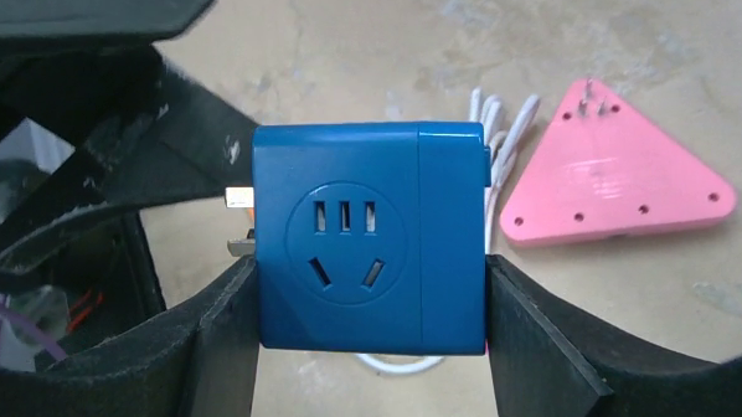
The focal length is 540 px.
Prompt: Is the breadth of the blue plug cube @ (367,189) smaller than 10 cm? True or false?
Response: True.

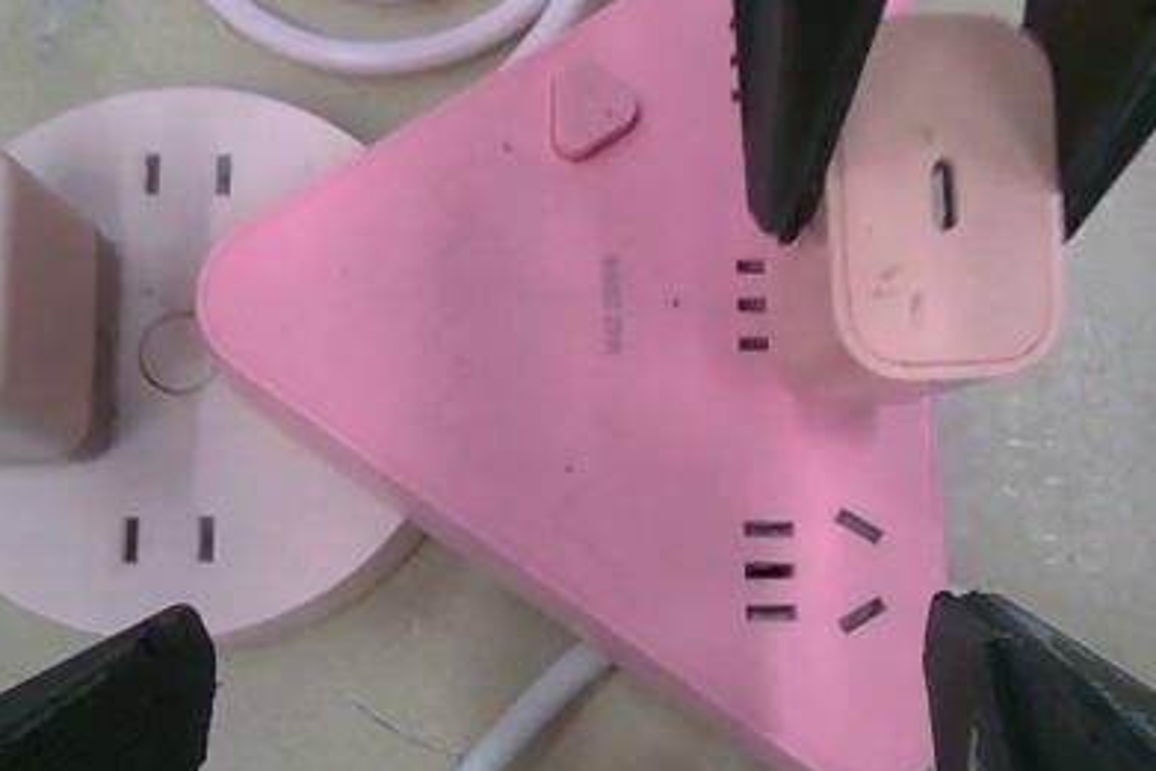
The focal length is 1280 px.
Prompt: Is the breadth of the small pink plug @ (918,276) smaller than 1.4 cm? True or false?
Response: False.

